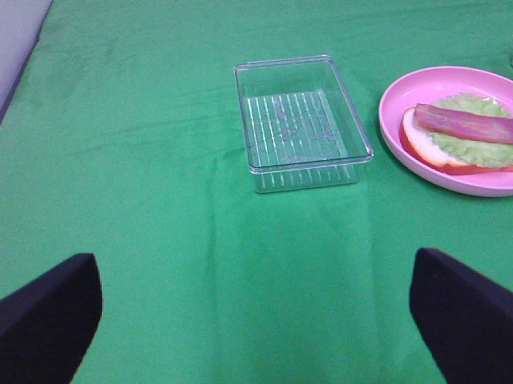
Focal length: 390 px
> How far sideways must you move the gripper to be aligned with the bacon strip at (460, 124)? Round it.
Best guess: 10 in to the right.
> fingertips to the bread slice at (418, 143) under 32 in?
yes
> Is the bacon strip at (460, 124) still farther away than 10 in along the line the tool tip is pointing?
yes
